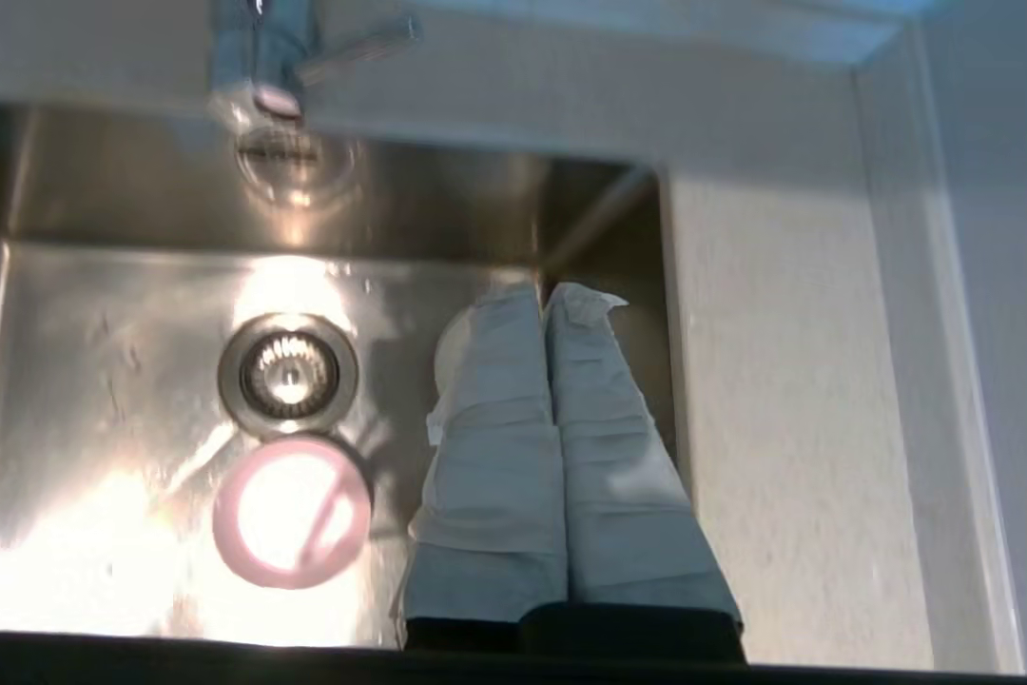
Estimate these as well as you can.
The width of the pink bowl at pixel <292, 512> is 14 cm.
